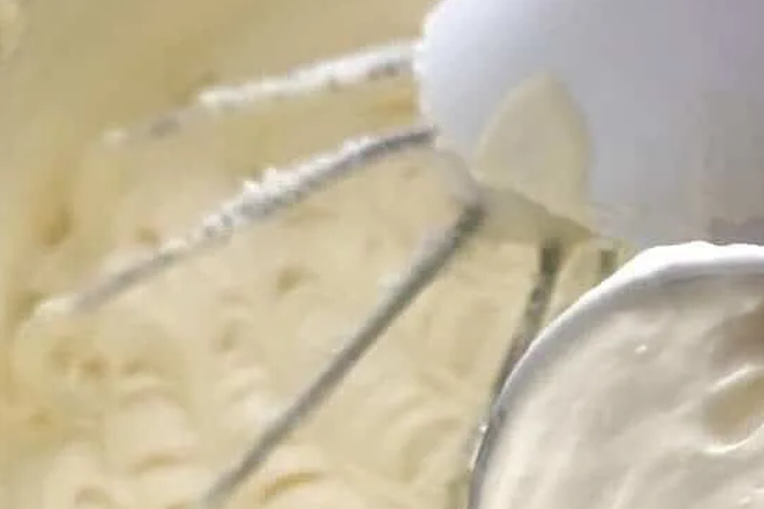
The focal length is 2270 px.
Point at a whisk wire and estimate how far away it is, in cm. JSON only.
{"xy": [244, 212], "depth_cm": 24.4}
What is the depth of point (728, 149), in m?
0.203
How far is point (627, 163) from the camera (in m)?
0.208
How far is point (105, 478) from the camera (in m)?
0.275
